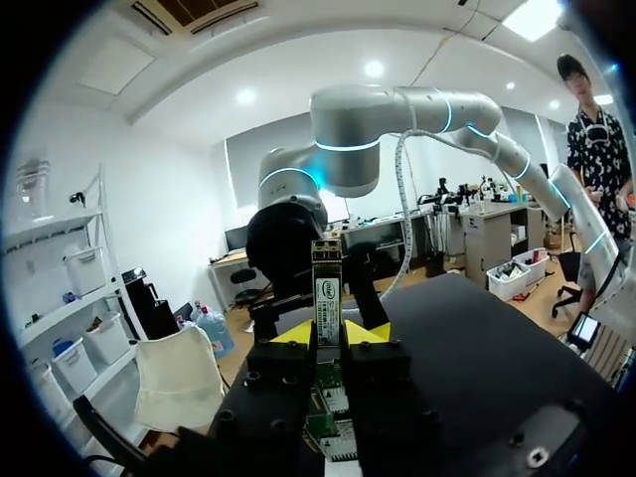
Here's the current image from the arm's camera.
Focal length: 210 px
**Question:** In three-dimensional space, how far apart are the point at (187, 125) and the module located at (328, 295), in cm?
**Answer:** approx. 304.1 centimetres

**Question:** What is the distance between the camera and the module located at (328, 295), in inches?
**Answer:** approx. 3.9 inches

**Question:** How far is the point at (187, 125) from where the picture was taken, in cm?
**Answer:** approx. 195.4 centimetres

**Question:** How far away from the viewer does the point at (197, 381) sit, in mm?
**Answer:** approx. 763 millimetres

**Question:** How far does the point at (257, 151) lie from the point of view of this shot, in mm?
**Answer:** approx. 2886 millimetres

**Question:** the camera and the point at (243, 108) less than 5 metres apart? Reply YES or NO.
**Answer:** YES

